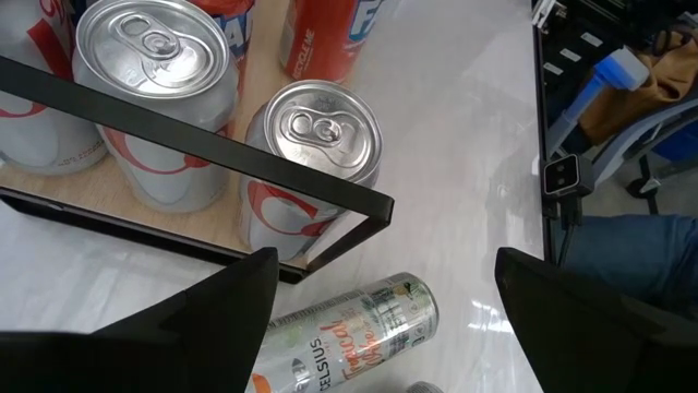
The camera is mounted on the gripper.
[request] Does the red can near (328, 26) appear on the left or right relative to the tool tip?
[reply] left
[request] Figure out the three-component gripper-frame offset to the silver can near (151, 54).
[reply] left by 3.6 in, then up by 2.5 in, then forward by 2.1 in
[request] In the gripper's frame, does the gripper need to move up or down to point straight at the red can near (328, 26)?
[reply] up
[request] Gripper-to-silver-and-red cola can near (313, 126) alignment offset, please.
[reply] left by 1.1 in, then up by 1.3 in
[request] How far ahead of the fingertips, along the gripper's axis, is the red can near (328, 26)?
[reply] around 7.3 in
